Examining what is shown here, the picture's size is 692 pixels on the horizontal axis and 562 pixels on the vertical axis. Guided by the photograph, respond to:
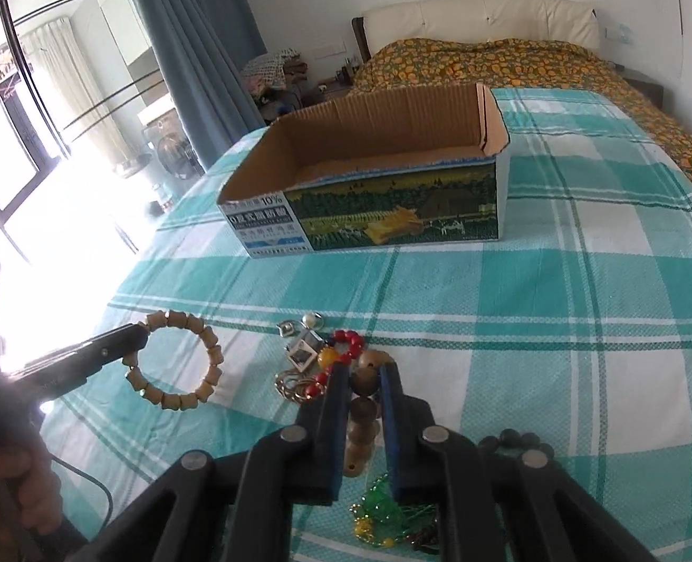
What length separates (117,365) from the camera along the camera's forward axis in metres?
0.320

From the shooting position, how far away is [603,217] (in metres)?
0.243

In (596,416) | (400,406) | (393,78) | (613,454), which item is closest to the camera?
(400,406)

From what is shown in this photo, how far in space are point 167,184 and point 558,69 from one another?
3.131 meters

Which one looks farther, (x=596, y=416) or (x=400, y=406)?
(x=596, y=416)

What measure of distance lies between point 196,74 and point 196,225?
60.14 inches

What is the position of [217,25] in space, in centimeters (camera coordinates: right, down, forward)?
(-95.3, -183.2, 164.3)

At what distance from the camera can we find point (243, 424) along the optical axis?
22.6cm

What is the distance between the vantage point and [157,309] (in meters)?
0.367

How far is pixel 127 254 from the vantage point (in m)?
1.621

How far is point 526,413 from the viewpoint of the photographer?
168mm

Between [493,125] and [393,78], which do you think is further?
[393,78]

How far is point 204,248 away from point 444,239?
32.1cm

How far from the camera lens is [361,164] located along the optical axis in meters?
0.434

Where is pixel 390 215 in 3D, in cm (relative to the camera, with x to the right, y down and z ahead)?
(3.8, -5.7, 27.8)

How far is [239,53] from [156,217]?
5.583 ft

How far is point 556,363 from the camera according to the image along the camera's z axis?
0.181 m

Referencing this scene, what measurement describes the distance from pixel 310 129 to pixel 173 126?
235.0cm

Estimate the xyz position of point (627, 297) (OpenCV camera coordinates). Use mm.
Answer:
(223, 12, 186)

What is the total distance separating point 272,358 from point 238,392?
42 millimetres

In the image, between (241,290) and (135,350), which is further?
(241,290)

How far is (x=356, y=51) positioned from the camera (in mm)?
2014

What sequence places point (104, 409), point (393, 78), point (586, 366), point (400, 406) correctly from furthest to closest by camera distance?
point (393, 78) > point (104, 409) > point (586, 366) > point (400, 406)
